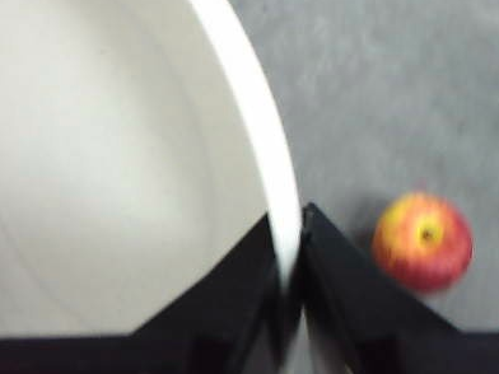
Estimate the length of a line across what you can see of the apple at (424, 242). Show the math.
True size ≈ 7.0 cm
Endpoints: (383, 212), (463, 271)
Size in pixels = √((463 - 383)² + (271 - 212)²) = 99 px
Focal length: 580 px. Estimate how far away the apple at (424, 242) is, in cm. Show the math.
Depth = focal length × true size / size in pixels = 580 × 7.0 / 99 = 41.0 cm
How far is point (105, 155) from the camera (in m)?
0.179
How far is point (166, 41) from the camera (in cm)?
15.3
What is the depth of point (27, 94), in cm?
18.8
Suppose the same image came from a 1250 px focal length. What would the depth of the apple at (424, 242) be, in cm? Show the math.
Depth = focal length × true size / size in pixels = 1250 × 7.0 / 99 = 88.4 cm
